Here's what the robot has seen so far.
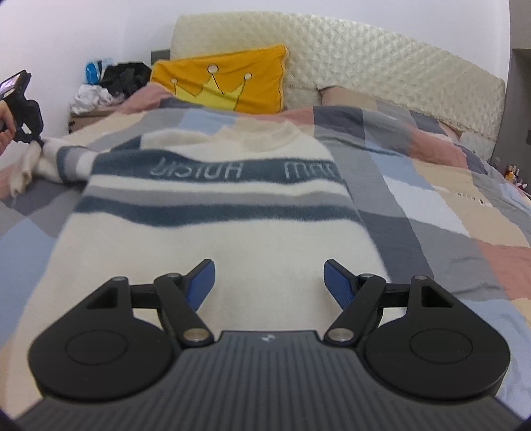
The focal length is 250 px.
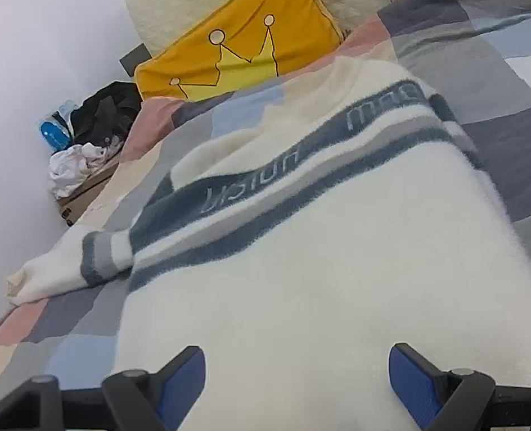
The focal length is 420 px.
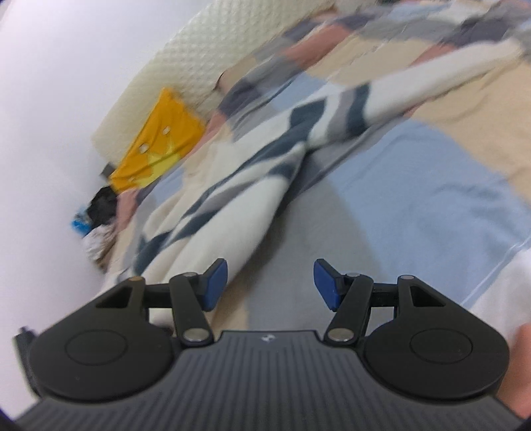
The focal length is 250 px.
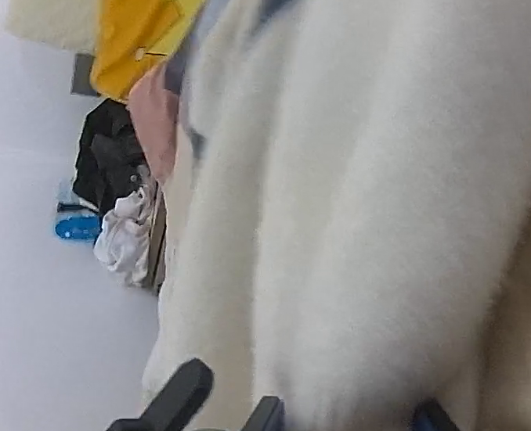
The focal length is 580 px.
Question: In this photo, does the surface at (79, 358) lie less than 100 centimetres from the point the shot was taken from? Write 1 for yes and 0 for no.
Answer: 0

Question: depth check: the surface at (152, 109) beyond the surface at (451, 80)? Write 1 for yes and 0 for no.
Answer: 1

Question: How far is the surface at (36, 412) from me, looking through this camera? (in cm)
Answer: 128.8 centimetres

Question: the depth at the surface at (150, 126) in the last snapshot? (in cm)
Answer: 109.1 centimetres

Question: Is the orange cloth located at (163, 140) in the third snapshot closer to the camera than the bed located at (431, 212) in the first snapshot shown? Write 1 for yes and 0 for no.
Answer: 0

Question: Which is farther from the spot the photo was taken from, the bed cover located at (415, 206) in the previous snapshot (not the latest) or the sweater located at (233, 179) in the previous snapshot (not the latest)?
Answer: the sweater

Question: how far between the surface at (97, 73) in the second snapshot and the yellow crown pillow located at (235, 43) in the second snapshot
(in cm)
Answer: 75.0 centimetres

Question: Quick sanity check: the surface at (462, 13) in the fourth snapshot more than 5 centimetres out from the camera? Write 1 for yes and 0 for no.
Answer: 1

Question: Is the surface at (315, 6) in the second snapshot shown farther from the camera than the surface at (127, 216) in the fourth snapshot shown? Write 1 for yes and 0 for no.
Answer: 0

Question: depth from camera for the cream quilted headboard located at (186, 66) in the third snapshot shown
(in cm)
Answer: 100.1 centimetres

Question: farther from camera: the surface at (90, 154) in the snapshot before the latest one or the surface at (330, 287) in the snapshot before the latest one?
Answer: the surface at (90, 154) in the snapshot before the latest one

